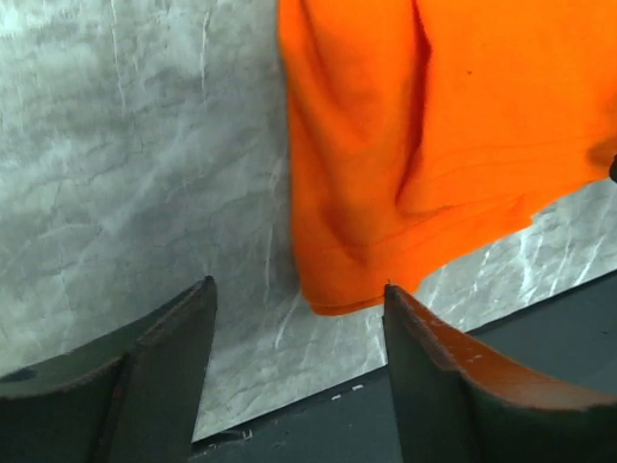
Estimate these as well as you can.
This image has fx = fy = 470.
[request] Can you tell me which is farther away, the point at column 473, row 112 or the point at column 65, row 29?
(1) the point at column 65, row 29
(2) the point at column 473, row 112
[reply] 2
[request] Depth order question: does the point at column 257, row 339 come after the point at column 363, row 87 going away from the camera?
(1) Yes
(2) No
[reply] 1
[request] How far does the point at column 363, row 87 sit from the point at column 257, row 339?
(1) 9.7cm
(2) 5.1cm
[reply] 1
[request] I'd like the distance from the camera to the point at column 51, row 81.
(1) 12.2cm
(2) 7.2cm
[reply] 1
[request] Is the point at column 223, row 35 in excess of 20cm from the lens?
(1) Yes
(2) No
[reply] 2
